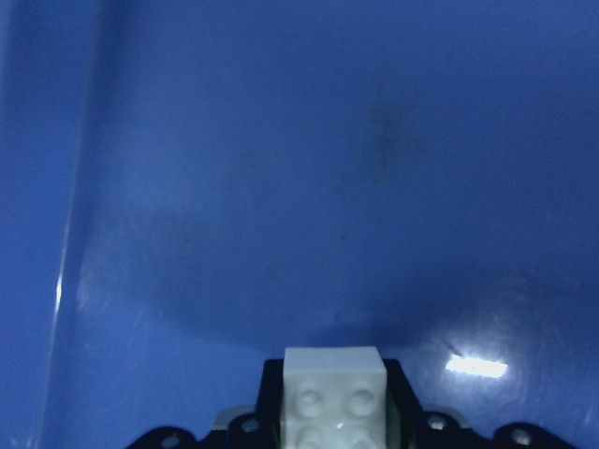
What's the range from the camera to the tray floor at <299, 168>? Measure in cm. 15.8 cm
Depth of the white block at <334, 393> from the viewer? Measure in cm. 13.7 cm
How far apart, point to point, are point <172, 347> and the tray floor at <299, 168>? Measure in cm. 8.6 cm
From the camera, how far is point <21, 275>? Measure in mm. 163 mm
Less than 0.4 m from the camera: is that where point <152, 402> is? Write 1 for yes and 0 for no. 1
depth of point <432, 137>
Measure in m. 0.152 m
